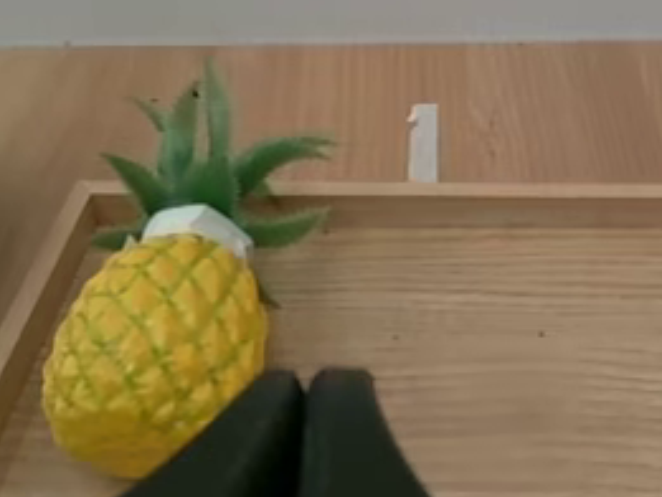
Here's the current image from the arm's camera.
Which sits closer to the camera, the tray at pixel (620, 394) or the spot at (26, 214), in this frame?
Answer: It looks like the tray at pixel (620, 394) is nearer.
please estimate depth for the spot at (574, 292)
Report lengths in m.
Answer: About 0.335 metres from the camera.
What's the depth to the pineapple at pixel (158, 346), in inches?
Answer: The pineapple at pixel (158, 346) sits about 10.1 inches away.
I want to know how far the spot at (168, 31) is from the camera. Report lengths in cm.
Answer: It's 50.6 centimetres away.
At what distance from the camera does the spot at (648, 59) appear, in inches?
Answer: The depth is 18.3 inches.
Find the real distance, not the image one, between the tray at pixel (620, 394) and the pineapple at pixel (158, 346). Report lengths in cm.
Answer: Roughly 14.0 centimetres in a straight line.
